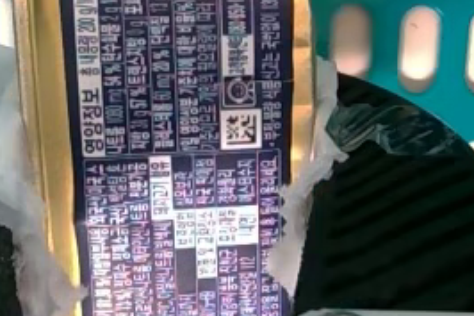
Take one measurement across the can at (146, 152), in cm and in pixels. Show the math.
Actual span: about 4.4 cm
Edge pixels: (33, 165), (313, 135)
Apparent span = sqrt((313 - 33)^2 + (165 - 135)^2) = 282 px
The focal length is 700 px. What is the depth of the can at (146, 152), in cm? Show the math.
Depth = focal length * actual span / apparent span = 700 * 4.4 / 282 = 10.9 cm
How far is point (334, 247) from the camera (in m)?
0.09
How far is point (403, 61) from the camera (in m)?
0.18
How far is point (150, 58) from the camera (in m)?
0.11
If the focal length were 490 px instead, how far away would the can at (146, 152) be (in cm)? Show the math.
Depth = focal length * actual span / apparent span = 490 * 4.4 / 282 = 7.6 cm
